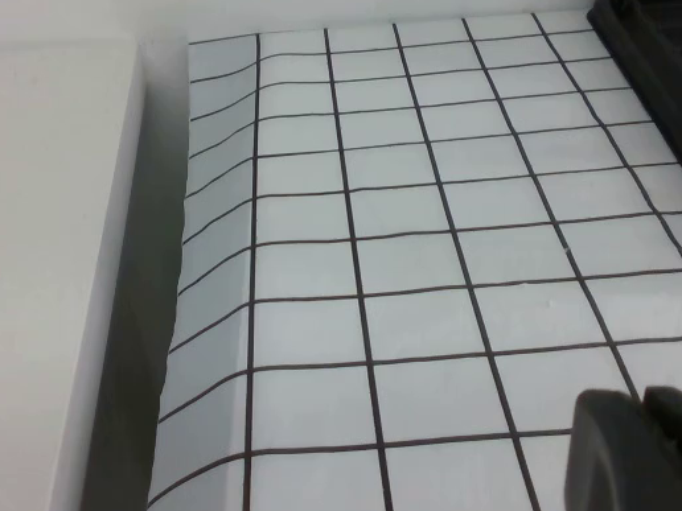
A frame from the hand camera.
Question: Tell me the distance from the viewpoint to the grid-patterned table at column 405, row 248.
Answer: about 373 millimeters

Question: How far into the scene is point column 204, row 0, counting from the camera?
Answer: about 537 millimeters

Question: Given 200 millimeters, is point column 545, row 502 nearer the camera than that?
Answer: no

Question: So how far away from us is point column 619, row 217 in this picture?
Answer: about 378 millimeters

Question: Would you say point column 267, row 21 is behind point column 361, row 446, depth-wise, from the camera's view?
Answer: yes

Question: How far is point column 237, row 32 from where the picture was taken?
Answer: about 552 millimeters

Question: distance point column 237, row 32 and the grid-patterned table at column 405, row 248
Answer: about 255 millimeters

